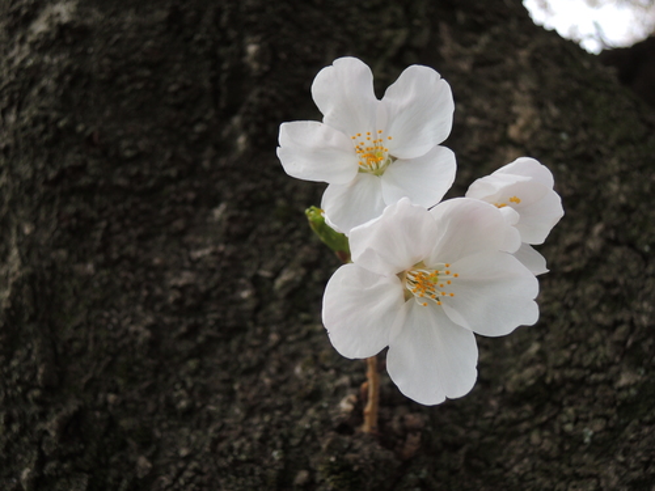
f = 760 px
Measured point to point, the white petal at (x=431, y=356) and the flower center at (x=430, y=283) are 1.2 centimetres apart.
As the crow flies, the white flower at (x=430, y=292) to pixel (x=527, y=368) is 5.0 centimetres.
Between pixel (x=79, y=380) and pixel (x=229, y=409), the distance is 3.2 centimetres.
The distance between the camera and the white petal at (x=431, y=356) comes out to 12.4 centimetres.
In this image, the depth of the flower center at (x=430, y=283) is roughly 12.5 centimetres.
